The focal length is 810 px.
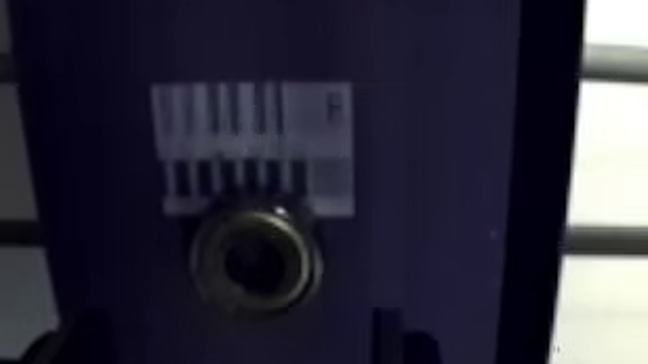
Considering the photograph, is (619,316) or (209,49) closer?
(209,49)

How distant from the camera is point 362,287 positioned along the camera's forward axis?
21.6cm

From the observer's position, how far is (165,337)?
0.745ft

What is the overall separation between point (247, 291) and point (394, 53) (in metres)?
0.071

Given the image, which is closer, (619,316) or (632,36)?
(632,36)

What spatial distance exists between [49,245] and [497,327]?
0.398 ft

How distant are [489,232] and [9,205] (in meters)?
0.136

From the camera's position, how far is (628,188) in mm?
205

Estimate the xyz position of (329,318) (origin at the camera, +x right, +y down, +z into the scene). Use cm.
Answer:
(0.1, 3.8, 22.1)

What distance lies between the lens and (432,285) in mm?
214

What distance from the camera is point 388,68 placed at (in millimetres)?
192

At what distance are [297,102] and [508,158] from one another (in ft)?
0.177

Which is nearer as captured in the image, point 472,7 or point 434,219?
point 472,7

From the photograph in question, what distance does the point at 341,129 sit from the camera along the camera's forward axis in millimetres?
199

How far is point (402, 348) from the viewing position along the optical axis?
5.99 inches

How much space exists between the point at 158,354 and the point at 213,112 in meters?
0.076

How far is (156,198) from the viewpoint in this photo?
21.0cm

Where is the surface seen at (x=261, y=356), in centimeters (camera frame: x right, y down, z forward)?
(-1.8, 5.0, 22.7)

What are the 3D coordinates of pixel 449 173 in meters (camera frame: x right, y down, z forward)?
(0.031, -0.002, 0.201)

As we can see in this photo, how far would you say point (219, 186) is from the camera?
0.208m

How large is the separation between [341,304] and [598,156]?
0.080m
